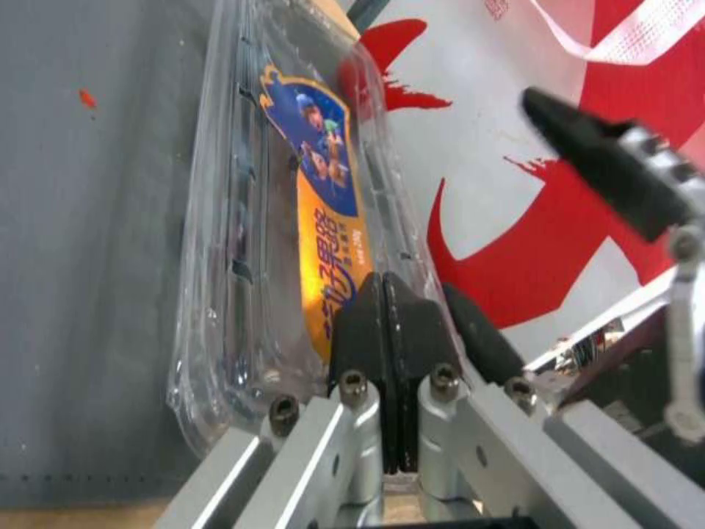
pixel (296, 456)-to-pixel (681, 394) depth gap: 0.04 meters.
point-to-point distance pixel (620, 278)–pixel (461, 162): 0.13 meters.
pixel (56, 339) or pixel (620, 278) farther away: Pixel (620, 278).
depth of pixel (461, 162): 0.29 meters.
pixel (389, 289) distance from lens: 0.13 meters.
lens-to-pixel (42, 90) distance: 0.11 meters.
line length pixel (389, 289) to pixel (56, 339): 0.10 meters.
